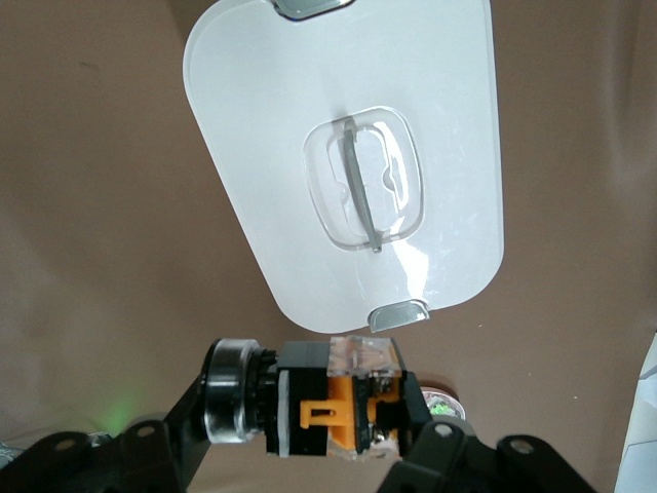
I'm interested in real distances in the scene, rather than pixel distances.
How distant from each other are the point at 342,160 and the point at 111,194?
0.329 m

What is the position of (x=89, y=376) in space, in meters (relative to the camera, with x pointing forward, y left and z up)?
(0.660, 0.405, -0.210)

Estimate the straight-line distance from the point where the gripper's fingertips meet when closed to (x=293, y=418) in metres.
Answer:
0.041

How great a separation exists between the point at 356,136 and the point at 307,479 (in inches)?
30.76

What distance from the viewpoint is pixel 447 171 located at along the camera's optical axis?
1.133 feet

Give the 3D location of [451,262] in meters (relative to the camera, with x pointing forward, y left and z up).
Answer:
(0.394, -0.118, -0.011)

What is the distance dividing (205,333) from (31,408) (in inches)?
14.44

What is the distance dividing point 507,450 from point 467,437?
0.037ft

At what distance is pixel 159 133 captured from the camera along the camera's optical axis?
18.24 inches

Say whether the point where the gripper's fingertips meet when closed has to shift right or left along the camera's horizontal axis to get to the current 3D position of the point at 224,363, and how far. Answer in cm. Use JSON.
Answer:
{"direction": "left", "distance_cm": 2.6}

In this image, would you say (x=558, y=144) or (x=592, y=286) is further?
(x=592, y=286)

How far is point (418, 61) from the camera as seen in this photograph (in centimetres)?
29.8

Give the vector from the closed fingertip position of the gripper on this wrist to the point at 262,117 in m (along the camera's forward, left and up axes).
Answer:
(0.151, 0.045, 0.168)

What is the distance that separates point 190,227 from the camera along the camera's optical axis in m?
0.527

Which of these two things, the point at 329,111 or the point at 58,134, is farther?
the point at 58,134

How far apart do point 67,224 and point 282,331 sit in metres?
0.332

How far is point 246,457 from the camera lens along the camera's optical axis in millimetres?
795

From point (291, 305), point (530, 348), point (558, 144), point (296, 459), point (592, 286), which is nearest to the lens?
point (291, 305)

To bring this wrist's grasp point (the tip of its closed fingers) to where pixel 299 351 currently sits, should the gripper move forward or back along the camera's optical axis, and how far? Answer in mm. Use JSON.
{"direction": "back", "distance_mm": 27}

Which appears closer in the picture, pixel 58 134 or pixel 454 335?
pixel 58 134

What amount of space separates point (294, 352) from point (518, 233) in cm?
50.8

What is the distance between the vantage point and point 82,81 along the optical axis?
43.2 cm

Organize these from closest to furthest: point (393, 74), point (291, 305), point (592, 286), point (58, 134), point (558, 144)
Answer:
point (393, 74) → point (291, 305) → point (58, 134) → point (558, 144) → point (592, 286)

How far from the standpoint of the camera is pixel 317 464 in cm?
81.9

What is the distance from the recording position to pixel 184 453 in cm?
11.9

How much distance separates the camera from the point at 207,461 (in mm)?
795

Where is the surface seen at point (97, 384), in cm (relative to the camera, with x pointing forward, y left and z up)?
(67.1, 39.9, -22.7)
